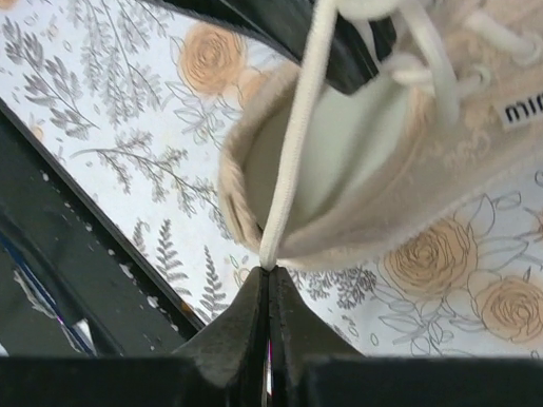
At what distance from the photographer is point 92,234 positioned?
28.1 cm

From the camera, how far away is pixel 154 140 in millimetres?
260

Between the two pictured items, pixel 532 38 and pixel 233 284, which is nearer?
pixel 532 38

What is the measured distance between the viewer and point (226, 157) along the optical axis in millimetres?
145

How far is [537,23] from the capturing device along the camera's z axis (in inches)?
4.89

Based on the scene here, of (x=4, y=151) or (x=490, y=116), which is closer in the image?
(x=490, y=116)

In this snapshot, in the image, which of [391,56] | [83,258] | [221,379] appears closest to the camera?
[221,379]

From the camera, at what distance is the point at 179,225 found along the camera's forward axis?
0.833ft

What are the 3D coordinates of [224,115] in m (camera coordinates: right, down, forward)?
(-0.025, -0.046, 0.240)

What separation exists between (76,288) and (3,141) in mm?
117

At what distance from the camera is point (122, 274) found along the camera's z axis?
27.1 centimetres

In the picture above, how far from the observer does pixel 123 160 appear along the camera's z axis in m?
0.27

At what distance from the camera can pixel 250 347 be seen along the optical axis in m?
0.08

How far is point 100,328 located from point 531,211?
0.24m

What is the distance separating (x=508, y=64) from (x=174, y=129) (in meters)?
0.17

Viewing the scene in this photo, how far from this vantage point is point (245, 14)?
0.12 meters

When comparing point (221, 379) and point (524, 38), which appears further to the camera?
point (524, 38)

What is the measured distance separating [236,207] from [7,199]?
0.24 m

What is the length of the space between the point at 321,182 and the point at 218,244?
0.11 meters

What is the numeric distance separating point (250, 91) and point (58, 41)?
5.67 inches

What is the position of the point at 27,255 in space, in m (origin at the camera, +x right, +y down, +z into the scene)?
(-0.164, 0.035, 0.305)

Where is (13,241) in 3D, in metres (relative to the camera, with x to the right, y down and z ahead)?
(-0.178, 0.027, 0.311)

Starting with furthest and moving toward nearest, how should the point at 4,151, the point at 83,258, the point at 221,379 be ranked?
the point at 4,151 → the point at 83,258 → the point at 221,379
